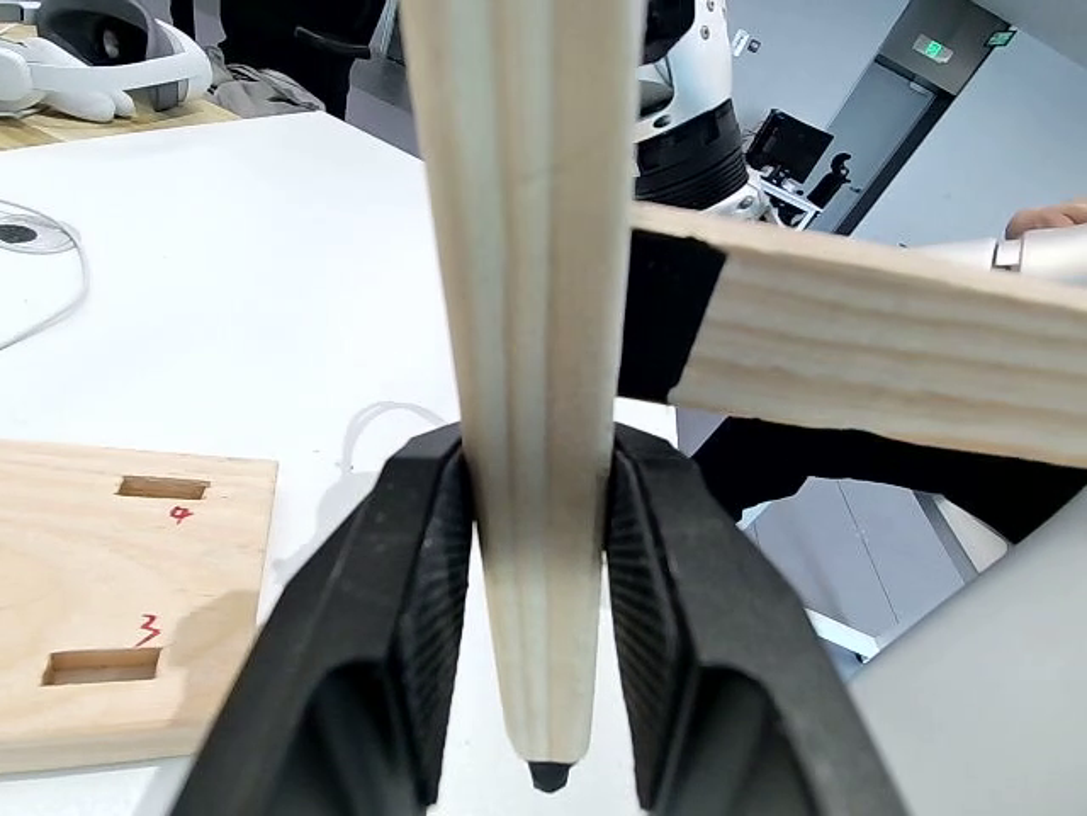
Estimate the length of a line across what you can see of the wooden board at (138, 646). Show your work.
True span ≈ 14.5 cm
Opposite edges: (138, 453), (138, 759)
Apparent span = 759 - 453 = 306 px
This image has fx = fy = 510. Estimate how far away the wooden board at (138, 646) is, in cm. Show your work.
Distance from the camera = focal length × true span / apparent span = 510 × 14.5 / 306 = 24.2 cm
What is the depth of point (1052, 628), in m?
0.214
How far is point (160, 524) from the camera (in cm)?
24.8
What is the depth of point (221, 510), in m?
0.266
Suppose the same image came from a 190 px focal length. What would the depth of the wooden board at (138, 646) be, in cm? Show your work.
Distance from the camera = focal length × true span / apparent span = 190 × 14.5 / 306 = 9.0 cm
